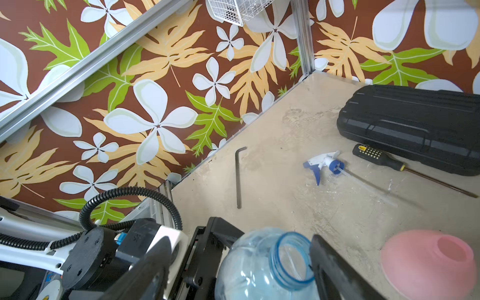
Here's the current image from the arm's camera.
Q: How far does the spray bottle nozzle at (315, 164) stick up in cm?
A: About 2.9 centimeters
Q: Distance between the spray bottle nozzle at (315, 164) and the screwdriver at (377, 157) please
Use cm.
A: About 12.5 centimeters
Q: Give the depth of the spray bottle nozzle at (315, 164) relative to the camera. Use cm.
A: About 42.9 centimeters
